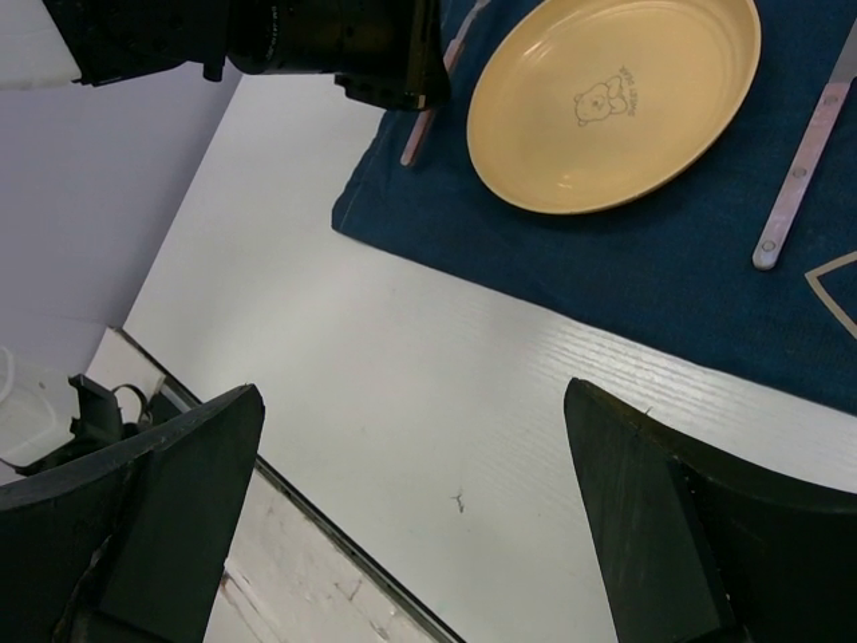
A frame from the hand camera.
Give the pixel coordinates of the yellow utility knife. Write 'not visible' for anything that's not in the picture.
not visible
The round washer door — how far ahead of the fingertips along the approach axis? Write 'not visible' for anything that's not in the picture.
not visible
